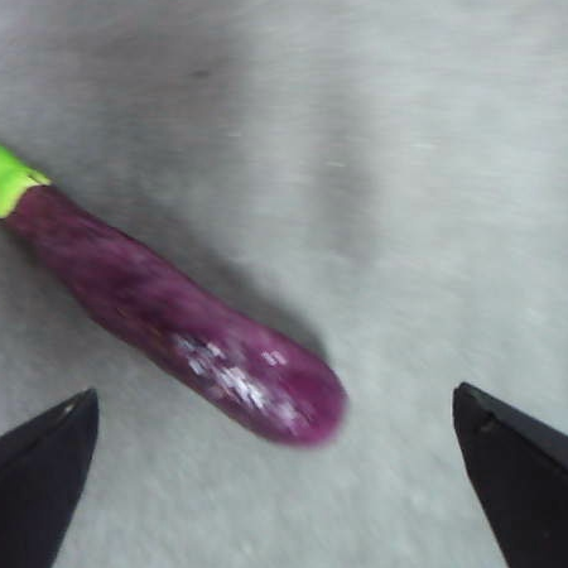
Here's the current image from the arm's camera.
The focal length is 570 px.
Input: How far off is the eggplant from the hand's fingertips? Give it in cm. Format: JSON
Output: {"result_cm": 8.5}
